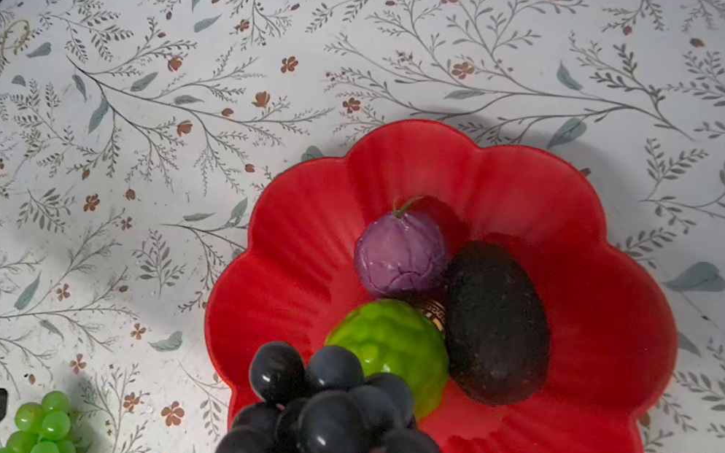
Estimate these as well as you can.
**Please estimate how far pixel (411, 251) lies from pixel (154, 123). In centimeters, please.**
27.5 cm.

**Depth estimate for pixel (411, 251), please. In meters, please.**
0.305 m.

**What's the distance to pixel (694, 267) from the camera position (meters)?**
0.341 m.

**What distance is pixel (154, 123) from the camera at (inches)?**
17.0 in.

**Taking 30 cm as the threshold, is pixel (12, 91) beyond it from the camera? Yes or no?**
Yes.

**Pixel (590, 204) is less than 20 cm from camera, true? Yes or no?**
No.

